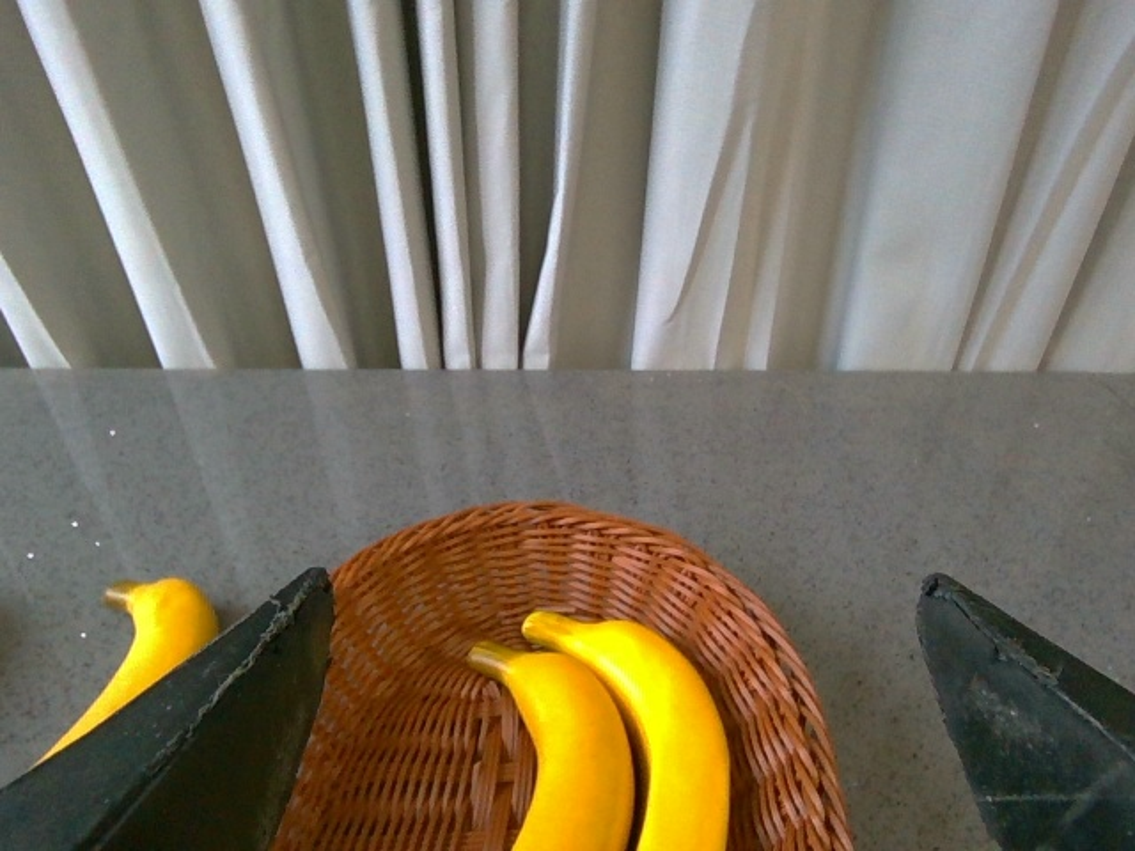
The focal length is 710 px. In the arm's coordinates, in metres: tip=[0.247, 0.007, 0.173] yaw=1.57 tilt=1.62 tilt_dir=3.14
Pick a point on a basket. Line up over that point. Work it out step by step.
Basket: at (745, 656)
Where the gripper would land: below the picture
Offset right in the picture ≈ 0.065 m
Offset up in the picture ≈ 0.154 m
Picture right, in the arm's axes = (cos(yaw), sin(yaw)) = (cos(1.57), sin(1.57)) = (0.001, 1.000)
Picture up, in the arm's axes = (-sin(yaw), cos(yaw)) = (-1.000, 0.001)
Move = offset right × picture right + offset up × picture up = 0.065 × (0.001, 1.000) + 0.154 × (-1.000, 0.001) = (-0.154, 0.065) m
Target = tip + move = (0.247, 0.007) + (-0.154, 0.065) = (0.093, 0.072) m
Distance to move = √((-0.154)² + 0.065²) = 0.167 m
Lined up already (within 0.02 m)? 0.167 ≥ 0.02, so no
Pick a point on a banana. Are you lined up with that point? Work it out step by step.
Banana: at (151, 639)
Where the gripper would land: below the picture
Offset right in the picture ≈ -0.223 m
Offset up in the picture ≈ 0.185 m
Picture right, in the arm's axes = (cos(yaw), sin(yaw)) = (cos(1.57), sin(1.57)) = (0.001, 1.000)
Picture up, in the arm's axes = (-sin(yaw), cos(yaw)) = (-1.000, 0.001)
Move = offset right × picture right + offset up × picture up = -0.223 × (0.001, 1.000) + 0.185 × (-1.000, 0.001) = (-0.185, -0.223) m
Target = tip + move = (0.247, 0.007) + (-0.185, -0.223) = (0.062, -0.216) m
Distance to move = √((-0.185)² + (-0.223)²) = 0.290 m
Lined up (within 0.02 m)? 0.290 ≥ 0.02, so no
